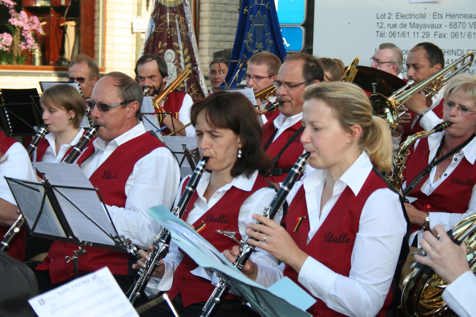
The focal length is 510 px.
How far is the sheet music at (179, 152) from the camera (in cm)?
391.4
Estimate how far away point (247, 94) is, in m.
3.990
